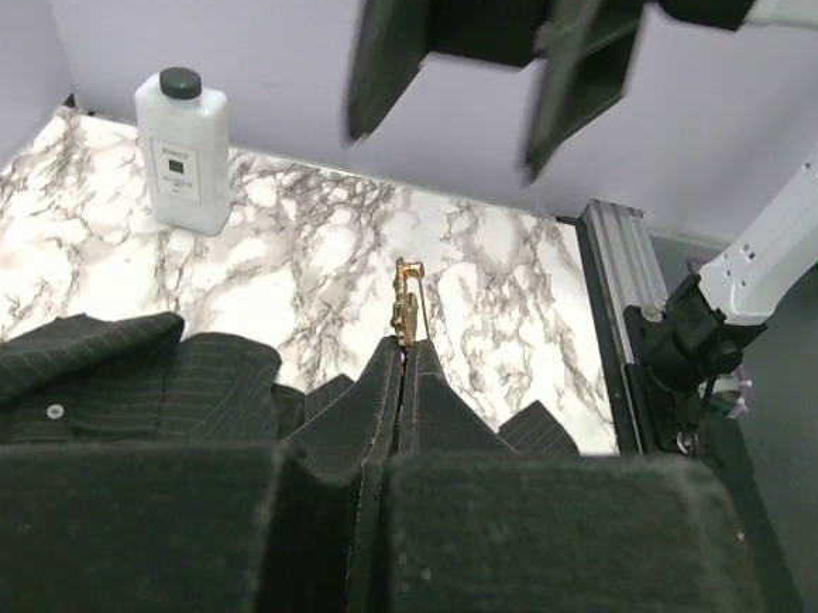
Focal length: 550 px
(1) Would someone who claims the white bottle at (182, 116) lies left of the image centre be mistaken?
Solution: No.
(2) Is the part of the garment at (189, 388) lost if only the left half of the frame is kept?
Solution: No.
